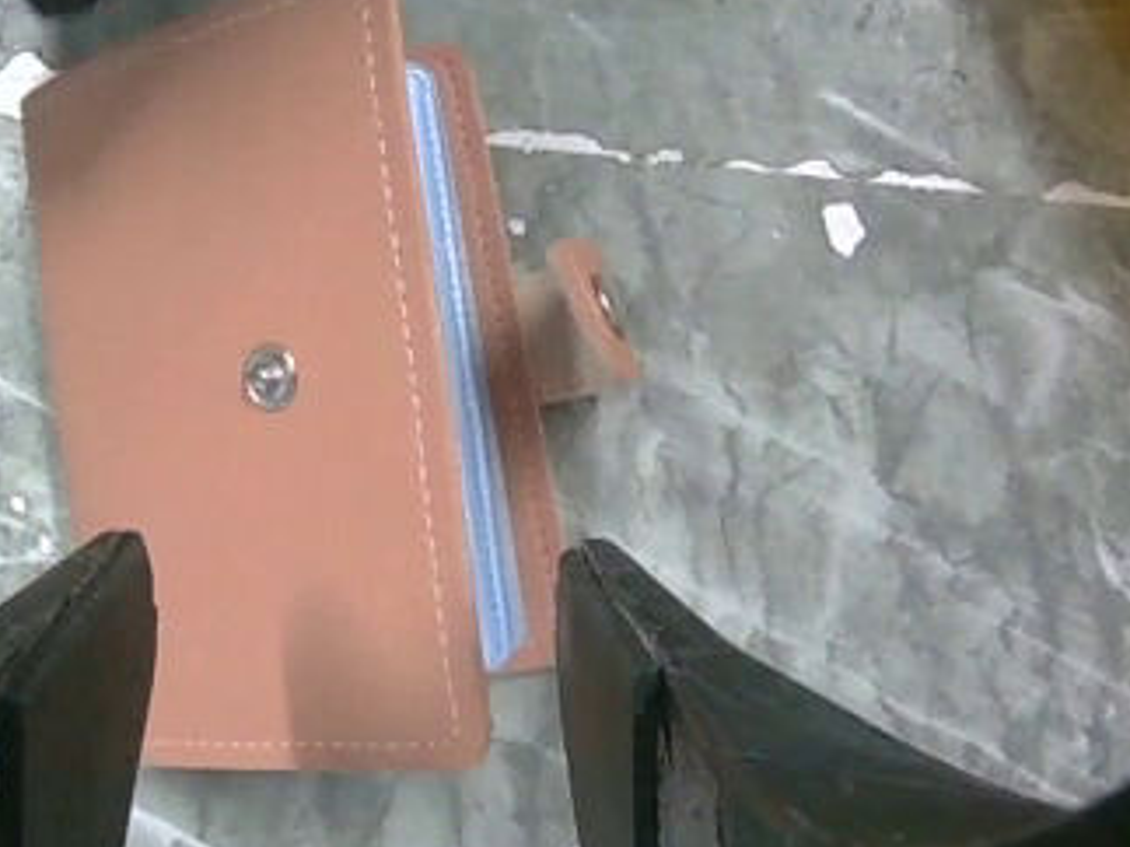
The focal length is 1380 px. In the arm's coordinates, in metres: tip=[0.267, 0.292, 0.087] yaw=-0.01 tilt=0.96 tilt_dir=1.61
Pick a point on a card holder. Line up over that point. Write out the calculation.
Card holder: at (313, 369)
Spot straight below the gripper: (390, 545)
Gap right in the picture: about -0.010 m
Gap up in the picture: about 0.023 m
Picture right, in the arm's axes = (cos(yaw), sin(yaw)) = (cos(-0.01), sin(-0.01)) = (1.000, -0.010)
Picture up, in the arm's axes = (-sin(yaw), cos(yaw)) = (0.010, 1.000)
Move = gap right * picture right + gap up * picture up = -0.010 * (1.000, -0.010) + 0.023 * (0.010, 1.000) = (-0.010, 0.023) m
Target = tip + move = (0.267, 0.292) + (-0.010, 0.023) = (0.257, 0.315) m
Distance to move = sqrt((-0.010)^2 + 0.023^2) = 0.025 m
Lined up already (within 0.02 m)? 0.025 >= 0.02, so no
